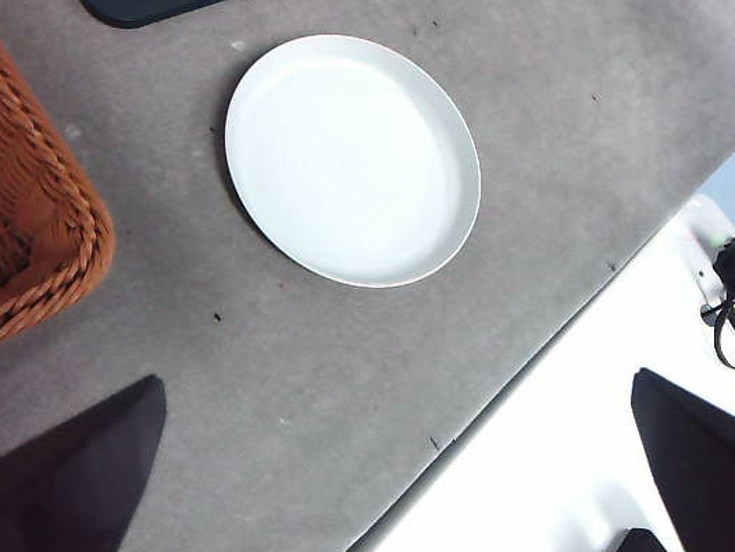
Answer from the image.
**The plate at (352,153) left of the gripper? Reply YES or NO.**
YES

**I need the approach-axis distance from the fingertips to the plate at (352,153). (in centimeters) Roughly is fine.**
33

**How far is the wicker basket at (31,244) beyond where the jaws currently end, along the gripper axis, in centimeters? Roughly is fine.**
21

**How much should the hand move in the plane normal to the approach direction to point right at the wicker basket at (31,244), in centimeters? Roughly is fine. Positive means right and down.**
(-20, 5)

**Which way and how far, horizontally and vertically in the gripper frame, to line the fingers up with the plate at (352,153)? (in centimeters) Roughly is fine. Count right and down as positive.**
(-4, 3)

